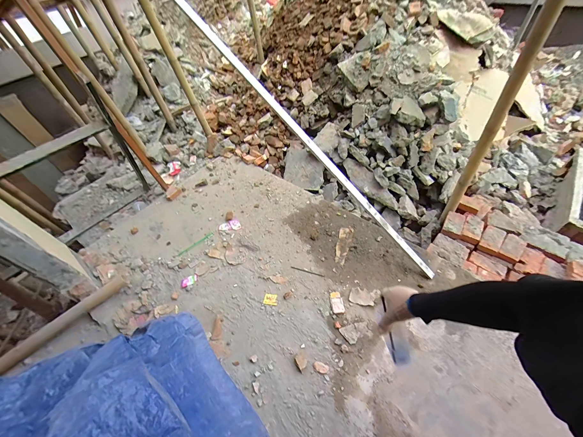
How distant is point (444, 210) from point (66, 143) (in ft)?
8.081

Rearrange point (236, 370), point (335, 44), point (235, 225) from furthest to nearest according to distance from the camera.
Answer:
point (335, 44) > point (235, 225) > point (236, 370)

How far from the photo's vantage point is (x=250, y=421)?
3.042 ft

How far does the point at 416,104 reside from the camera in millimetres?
1818

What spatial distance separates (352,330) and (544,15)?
149.0 centimetres

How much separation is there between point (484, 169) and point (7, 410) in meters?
3.071

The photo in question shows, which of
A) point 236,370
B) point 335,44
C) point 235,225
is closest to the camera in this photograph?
point 236,370

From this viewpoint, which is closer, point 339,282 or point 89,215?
point 339,282

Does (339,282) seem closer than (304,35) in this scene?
Yes

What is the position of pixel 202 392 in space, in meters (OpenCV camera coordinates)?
(-0.336, 0.656, 0.944)

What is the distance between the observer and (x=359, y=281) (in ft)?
4.824

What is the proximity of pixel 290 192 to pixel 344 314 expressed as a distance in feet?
3.347

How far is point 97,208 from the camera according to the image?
2.182m

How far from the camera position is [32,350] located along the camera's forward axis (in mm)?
1343

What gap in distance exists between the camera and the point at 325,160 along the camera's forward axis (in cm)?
132.9

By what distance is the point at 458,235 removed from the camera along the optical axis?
1637 millimetres

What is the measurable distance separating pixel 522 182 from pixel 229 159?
2554mm

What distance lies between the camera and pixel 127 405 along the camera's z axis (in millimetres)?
633

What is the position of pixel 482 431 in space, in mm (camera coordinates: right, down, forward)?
(763, 851, 997)

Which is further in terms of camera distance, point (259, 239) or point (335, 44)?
point (335, 44)

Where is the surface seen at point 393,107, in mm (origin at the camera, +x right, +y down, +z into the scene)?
(736, -801, 1805)

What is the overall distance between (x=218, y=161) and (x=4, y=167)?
131.6cm

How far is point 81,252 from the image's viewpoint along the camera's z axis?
177.3 centimetres
